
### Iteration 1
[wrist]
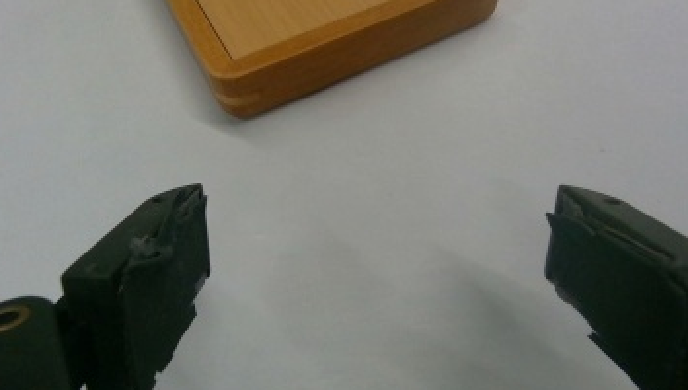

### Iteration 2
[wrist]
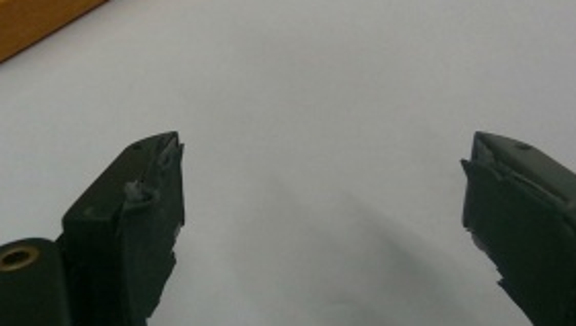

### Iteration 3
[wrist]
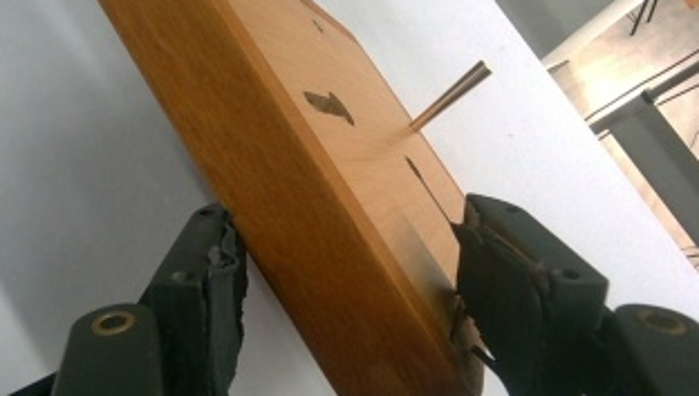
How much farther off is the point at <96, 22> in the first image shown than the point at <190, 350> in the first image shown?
6.7 cm behind.
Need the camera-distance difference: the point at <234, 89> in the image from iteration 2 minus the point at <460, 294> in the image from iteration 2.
The point at <234, 89> in the image from iteration 2 sits 3.0 cm further back.
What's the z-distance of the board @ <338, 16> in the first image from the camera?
14.7 cm from the camera.
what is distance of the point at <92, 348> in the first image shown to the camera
Maybe 6.3 cm.
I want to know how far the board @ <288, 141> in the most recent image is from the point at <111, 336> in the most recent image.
That's roughly 4.1 cm.
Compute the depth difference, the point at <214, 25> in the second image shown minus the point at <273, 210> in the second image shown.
3.4 cm farther.
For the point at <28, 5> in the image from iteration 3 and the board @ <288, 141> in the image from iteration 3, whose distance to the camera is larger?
The farther one is the point at <28, 5> in the image from iteration 3.
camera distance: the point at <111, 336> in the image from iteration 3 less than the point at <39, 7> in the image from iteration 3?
Yes
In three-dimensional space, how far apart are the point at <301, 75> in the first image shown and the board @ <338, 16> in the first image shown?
It's about 2.5 cm.
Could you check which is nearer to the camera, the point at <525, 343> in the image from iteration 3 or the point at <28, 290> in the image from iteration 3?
Looks like the point at <525, 343> in the image from iteration 3.
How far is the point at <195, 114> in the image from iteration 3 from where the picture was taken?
Looks like 8.8 cm.
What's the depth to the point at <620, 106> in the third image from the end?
Somewhere near 15.3 cm.
